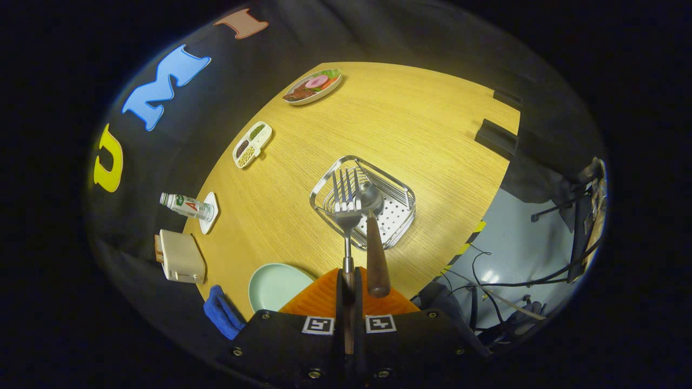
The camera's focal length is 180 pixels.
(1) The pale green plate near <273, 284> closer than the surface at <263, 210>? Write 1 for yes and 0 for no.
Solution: 1
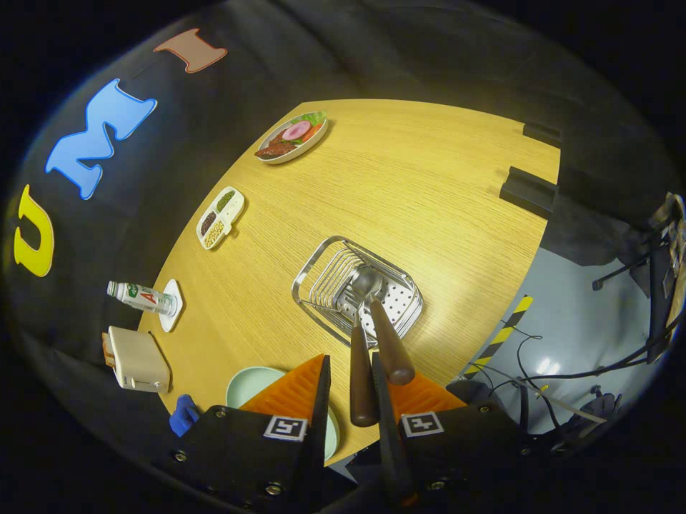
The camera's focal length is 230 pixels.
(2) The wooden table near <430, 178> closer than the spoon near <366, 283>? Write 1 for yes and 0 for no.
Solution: 0
